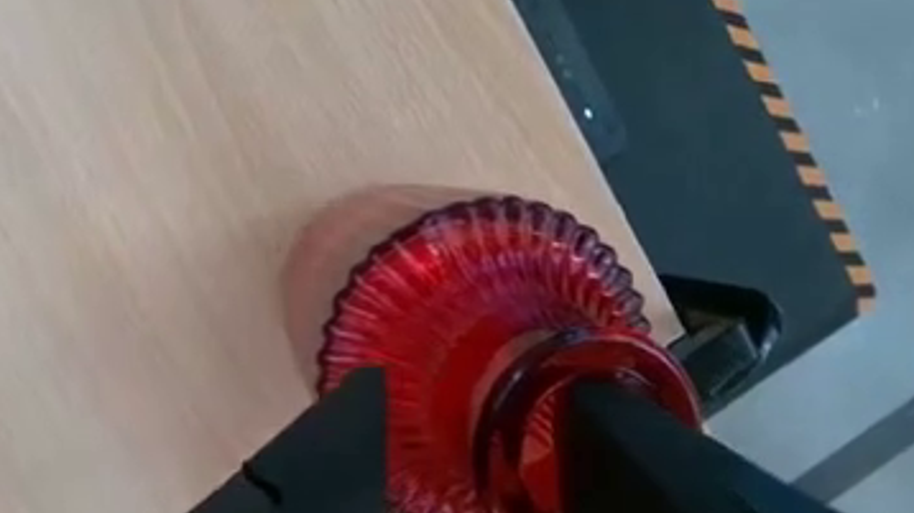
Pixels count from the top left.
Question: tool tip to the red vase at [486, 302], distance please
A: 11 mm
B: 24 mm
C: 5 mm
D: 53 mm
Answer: B

